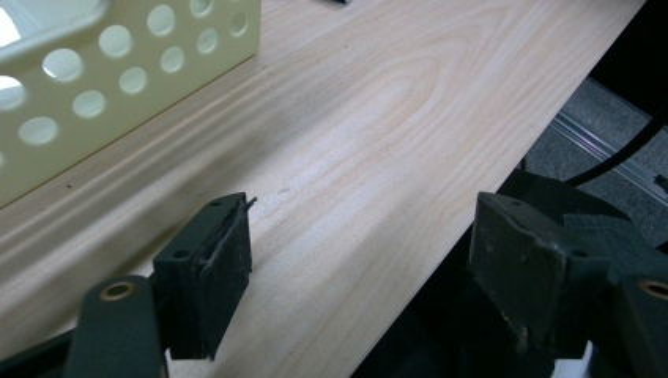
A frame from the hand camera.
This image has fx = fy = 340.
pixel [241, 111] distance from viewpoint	5.5 inches.
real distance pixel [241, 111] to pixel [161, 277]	3.6 inches.
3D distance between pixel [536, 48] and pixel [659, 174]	53.8 inches.
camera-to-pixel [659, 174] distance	45.2 inches.
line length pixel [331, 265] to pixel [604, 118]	55.1 inches.
